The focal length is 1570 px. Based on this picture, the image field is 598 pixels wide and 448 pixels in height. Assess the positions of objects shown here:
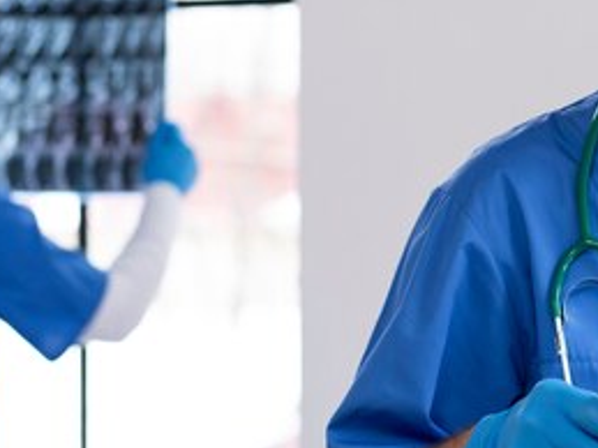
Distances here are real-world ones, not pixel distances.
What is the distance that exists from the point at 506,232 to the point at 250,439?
1.72 metres

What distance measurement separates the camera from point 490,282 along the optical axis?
1.20 metres

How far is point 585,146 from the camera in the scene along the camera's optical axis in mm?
1230

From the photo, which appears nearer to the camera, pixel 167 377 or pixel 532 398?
pixel 532 398

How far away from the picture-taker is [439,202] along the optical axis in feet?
4.11

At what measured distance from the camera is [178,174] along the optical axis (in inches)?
82.4

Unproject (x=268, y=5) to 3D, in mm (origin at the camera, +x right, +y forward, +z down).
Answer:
(-48, 2567, -356)

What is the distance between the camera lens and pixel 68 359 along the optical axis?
265 cm

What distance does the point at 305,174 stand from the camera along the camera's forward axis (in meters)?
2.20

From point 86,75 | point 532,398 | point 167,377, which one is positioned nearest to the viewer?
point 532,398

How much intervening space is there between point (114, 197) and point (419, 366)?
1286mm

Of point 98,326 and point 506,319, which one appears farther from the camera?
point 98,326

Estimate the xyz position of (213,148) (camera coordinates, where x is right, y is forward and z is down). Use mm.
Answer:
(-146, 2703, -129)

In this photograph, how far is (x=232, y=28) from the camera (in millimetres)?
2618

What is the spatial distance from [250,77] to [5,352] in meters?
0.65

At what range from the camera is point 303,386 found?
219 centimetres

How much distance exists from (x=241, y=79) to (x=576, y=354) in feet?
5.06

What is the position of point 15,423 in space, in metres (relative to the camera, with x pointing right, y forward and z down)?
(-0.49, 2.76, 0.35)

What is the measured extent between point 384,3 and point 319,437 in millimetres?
609

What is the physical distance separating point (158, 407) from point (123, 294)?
813 mm

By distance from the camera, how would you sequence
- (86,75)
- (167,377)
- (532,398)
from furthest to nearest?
(167,377) → (86,75) → (532,398)

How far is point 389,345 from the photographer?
3.97 ft

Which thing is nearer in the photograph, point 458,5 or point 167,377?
point 458,5
